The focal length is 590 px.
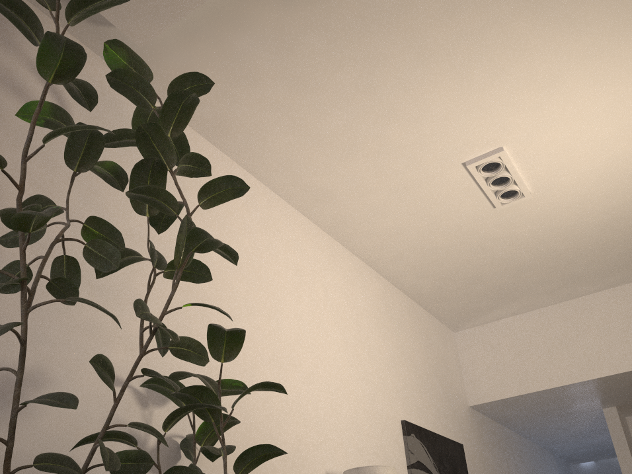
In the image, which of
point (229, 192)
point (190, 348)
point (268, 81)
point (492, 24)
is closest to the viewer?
point (190, 348)

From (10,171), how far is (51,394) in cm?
128

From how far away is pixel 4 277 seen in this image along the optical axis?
162cm

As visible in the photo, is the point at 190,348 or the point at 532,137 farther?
the point at 532,137

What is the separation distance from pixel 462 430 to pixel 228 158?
358cm

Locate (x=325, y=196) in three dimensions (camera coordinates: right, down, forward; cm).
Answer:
(7, -29, 411)

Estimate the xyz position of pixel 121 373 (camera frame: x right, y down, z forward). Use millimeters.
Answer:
(-805, 567, 2406)

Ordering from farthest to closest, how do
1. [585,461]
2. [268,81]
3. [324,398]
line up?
[585,461]
[324,398]
[268,81]

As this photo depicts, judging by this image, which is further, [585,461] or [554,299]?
[585,461]

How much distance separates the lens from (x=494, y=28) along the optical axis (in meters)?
3.00

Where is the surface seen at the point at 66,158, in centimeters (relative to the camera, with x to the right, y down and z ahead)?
(-83, -26, 197)

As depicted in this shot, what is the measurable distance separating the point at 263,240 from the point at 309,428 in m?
1.18

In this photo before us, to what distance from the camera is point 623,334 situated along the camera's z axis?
5427 mm

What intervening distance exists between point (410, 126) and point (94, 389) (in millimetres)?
2311

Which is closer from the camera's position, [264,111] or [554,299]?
[264,111]

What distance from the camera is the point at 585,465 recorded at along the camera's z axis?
9.18m

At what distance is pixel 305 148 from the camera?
3.68 m

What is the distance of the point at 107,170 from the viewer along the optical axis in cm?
219

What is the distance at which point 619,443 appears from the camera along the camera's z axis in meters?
6.13

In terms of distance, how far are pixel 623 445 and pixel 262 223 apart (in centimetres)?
488

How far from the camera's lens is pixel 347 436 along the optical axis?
12.2 feet

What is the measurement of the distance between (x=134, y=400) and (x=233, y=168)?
1720 millimetres

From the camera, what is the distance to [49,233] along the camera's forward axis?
2355 mm
